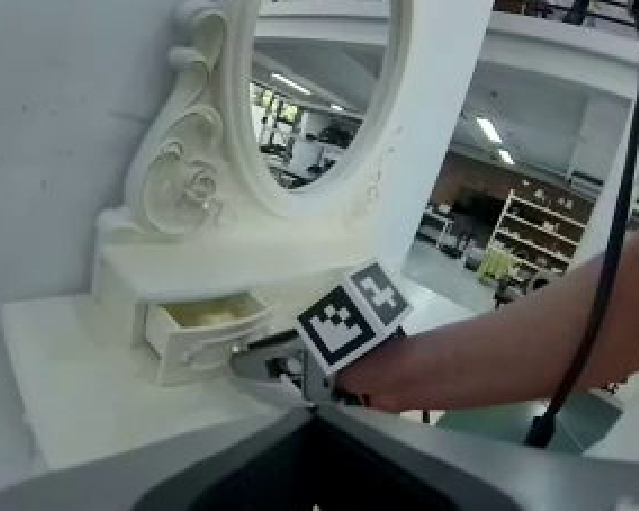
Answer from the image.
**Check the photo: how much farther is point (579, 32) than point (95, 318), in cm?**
Just about 190.7 centimeters.

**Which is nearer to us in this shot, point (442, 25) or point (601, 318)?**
The closer one is point (601, 318).

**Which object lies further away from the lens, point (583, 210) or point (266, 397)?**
Point (583, 210).

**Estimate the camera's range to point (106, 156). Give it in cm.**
Around 40.0 centimeters.

